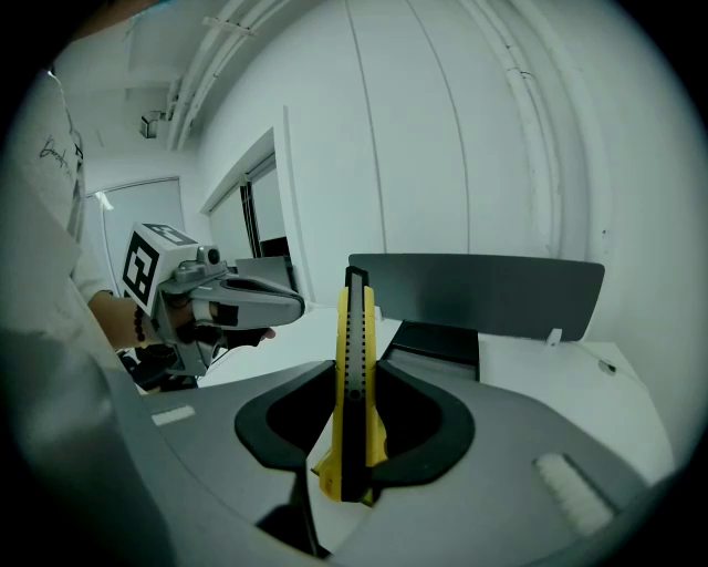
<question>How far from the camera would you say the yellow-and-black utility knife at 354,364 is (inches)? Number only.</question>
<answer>4.4</answer>
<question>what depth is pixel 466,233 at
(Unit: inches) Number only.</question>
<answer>18.7</answer>
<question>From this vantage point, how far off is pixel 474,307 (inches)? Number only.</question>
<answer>16.6</answer>
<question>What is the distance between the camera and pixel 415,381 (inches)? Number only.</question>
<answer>3.1</answer>
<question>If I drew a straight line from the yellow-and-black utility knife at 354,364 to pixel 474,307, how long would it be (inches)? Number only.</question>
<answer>18.2</answer>
